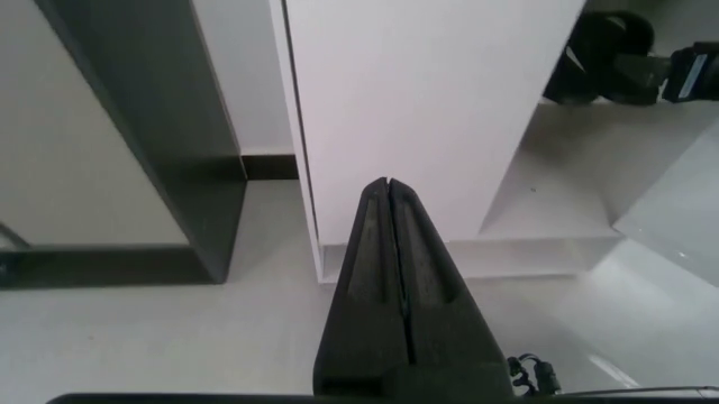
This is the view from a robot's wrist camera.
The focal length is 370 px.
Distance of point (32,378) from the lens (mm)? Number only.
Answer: 442
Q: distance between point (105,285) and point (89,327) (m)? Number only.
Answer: 0.055
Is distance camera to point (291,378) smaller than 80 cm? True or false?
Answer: True.
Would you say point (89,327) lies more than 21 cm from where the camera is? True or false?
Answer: True.
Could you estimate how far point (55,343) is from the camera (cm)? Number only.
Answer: 46.6
